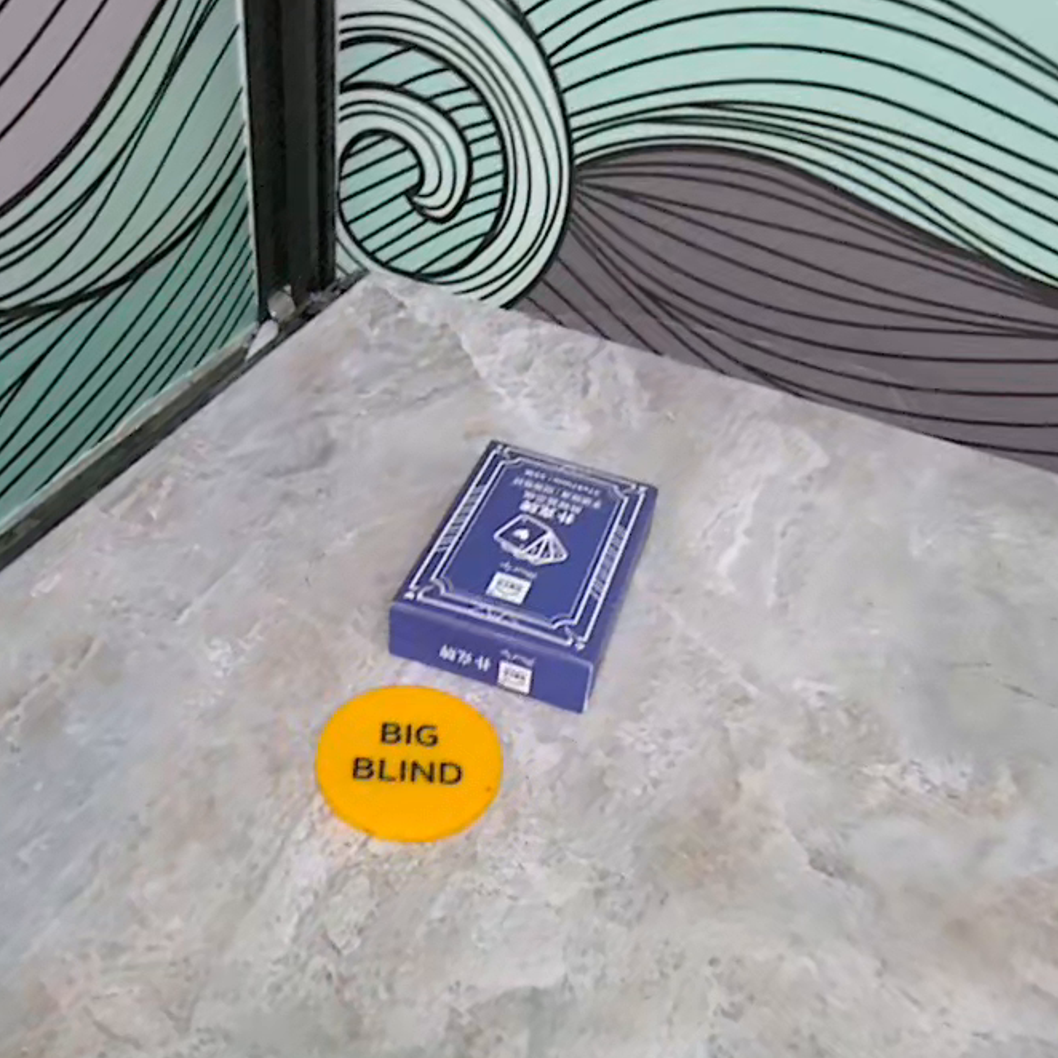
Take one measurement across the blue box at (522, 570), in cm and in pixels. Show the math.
Actual span ≈ 5.7 cm
Edge pixels: (432, 541), (619, 601)
Apparent span = sqrt((619 - 432)^2 + (601 - 541)^2) = 196 px
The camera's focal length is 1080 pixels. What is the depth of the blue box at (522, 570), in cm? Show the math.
Distance from the camera = focal length * actual span / apparent span = 1080 * 5.7 / 196 = 31.4 cm
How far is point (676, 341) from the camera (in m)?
0.496
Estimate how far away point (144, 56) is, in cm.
40.4
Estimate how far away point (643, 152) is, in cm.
45.8
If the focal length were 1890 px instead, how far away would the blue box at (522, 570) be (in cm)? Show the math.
Distance from the camera = focal length * actual span / apparent span = 1890 * 5.7 / 196 = 55.0 cm
